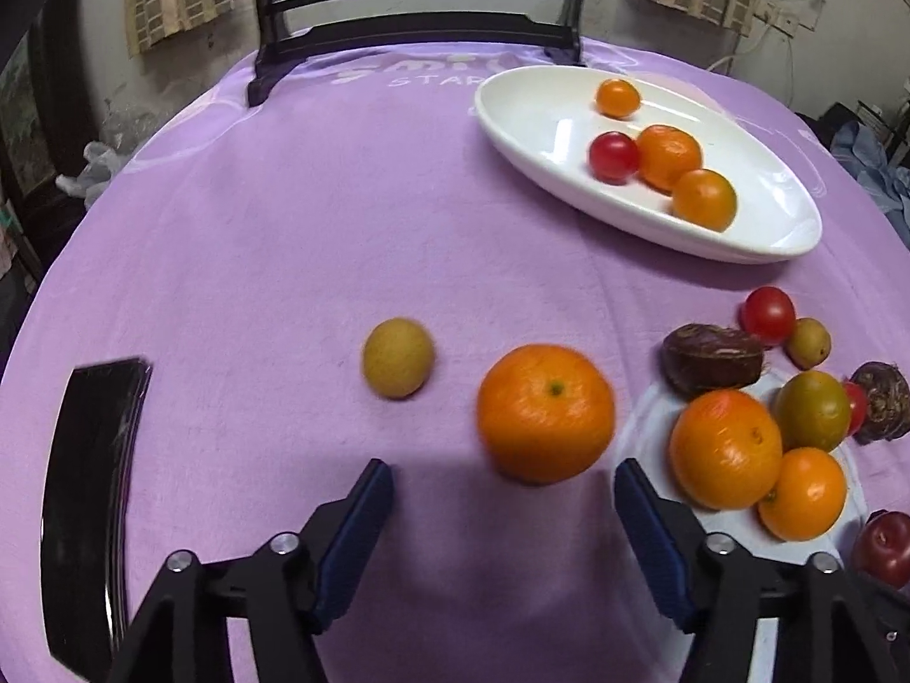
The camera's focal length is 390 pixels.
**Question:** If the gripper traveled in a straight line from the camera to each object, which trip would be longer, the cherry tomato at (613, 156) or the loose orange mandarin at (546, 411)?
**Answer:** The cherry tomato

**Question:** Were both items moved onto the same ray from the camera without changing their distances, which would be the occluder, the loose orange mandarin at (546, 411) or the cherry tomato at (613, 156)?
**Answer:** The loose orange mandarin

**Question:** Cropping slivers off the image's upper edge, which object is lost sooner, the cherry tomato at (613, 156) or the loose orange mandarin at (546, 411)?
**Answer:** The cherry tomato

